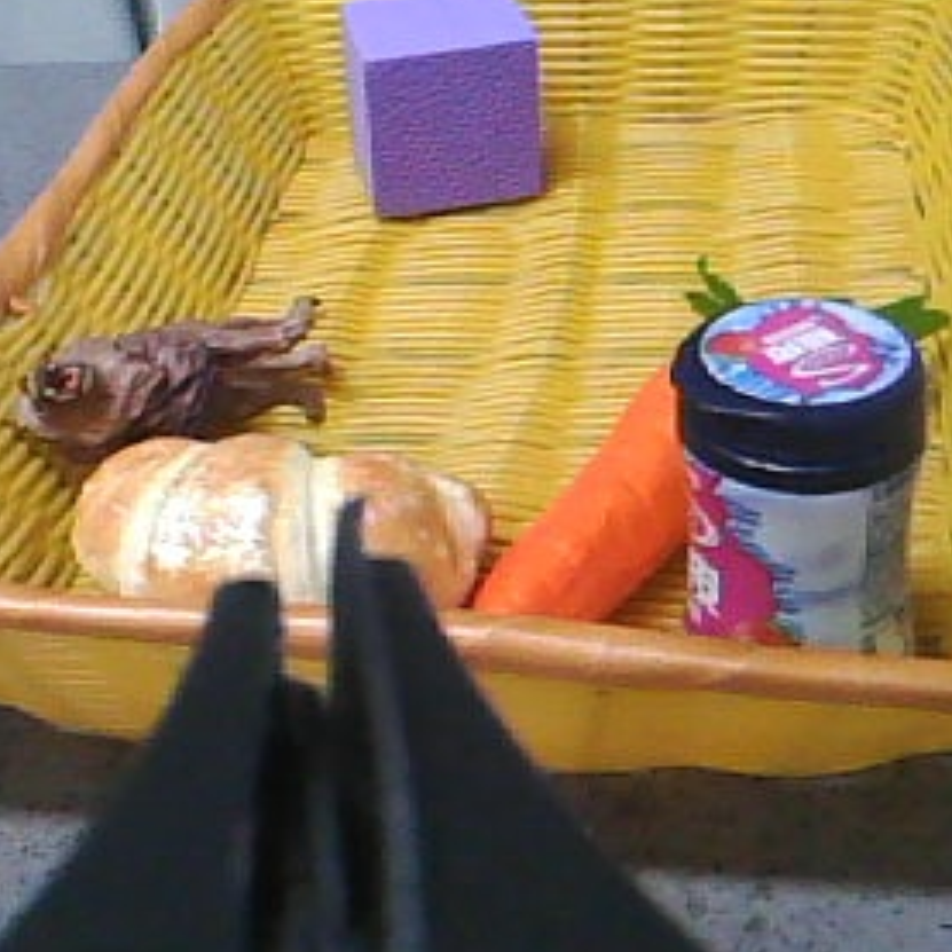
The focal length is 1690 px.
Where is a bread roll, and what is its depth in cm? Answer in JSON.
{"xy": [180, 517], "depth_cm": 36.5}
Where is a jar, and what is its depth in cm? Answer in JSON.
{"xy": [799, 390], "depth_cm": 32.8}
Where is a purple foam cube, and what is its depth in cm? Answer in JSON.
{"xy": [441, 63], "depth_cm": 56.1}
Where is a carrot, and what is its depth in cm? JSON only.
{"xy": [616, 520], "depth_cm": 38.3}
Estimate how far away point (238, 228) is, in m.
0.587
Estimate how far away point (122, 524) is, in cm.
37.6
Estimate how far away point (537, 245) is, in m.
0.569
